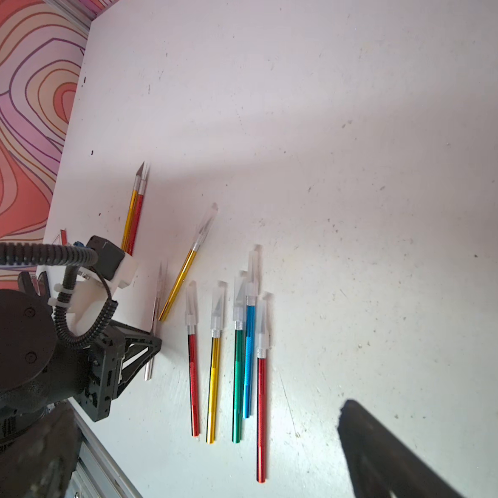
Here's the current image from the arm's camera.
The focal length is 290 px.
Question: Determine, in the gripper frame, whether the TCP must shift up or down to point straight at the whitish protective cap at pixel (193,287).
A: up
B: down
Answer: B

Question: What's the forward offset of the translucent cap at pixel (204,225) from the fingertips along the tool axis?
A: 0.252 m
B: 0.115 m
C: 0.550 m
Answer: A

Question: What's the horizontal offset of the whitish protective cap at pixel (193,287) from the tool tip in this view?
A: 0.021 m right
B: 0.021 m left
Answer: B

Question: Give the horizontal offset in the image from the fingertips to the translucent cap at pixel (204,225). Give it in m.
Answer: 0.008 m left.

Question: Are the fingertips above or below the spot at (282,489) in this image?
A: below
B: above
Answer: B

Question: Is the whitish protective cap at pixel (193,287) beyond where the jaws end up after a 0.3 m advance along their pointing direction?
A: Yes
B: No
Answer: B

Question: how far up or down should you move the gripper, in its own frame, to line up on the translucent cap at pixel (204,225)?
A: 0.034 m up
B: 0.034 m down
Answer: B

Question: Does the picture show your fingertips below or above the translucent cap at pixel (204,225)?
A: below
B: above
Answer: A

